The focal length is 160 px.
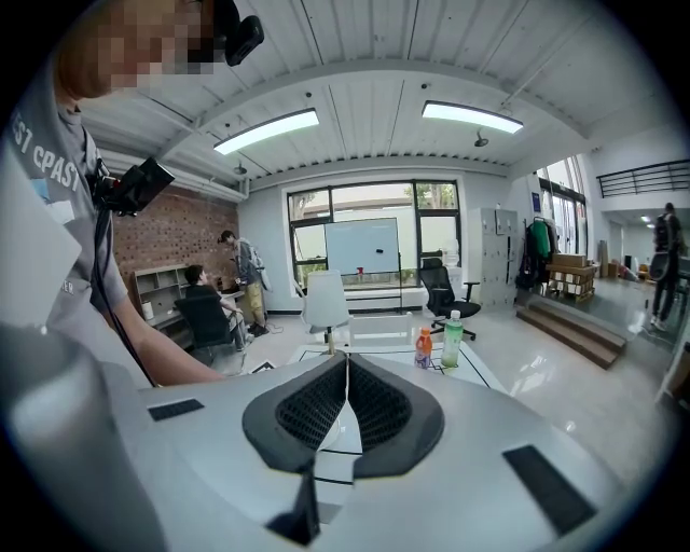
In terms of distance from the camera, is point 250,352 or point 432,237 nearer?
point 250,352

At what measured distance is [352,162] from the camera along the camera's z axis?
8.454 feet

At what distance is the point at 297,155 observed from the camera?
228.7 centimetres

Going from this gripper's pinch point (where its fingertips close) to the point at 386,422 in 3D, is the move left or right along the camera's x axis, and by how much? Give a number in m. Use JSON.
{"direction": "right", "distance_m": 0.031}

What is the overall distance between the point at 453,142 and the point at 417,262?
2238mm

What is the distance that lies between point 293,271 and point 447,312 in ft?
9.67

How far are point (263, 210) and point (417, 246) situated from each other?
3.23m

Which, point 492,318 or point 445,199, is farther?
point 445,199

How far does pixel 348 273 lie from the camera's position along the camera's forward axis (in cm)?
271.2

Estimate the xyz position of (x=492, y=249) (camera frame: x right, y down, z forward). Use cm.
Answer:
(247.0, -46.4, 221.0)

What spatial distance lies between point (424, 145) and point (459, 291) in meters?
2.51

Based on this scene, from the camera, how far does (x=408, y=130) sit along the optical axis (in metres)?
1.76

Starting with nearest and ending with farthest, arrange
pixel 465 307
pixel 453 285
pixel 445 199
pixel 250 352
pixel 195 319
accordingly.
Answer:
pixel 195 319
pixel 465 307
pixel 250 352
pixel 453 285
pixel 445 199

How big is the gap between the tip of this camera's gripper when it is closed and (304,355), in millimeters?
692

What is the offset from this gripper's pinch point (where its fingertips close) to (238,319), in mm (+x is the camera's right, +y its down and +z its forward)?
(-1377, 499, 1746)

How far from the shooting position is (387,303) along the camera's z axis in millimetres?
2947

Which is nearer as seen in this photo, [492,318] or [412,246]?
[492,318]

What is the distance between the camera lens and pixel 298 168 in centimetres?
269.8

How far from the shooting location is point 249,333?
7.465ft

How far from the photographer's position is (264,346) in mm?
2133

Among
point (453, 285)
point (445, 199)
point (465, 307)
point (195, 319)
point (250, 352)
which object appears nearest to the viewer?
point (195, 319)

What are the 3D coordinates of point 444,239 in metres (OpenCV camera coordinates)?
(2.004, -0.755, 2.999)

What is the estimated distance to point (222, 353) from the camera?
1.89 meters

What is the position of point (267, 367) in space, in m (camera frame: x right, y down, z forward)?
(-0.202, 0.233, 0.367)

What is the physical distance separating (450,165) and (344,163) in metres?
1.96

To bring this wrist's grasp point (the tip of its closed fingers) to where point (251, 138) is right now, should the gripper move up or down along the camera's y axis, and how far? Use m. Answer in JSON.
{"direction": "up", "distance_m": 1.473}

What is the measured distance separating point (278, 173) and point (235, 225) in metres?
1.44
